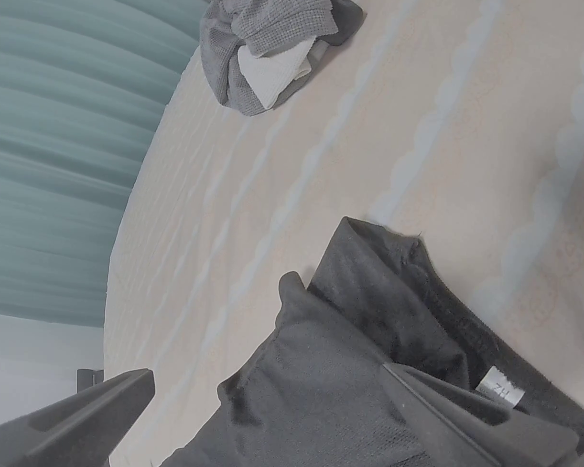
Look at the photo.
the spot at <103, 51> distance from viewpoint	875mm.
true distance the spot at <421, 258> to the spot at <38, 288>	2538mm.
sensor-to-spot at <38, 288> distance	1389mm.
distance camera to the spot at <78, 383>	1473mm.
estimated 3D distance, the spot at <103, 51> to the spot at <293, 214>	1476mm.
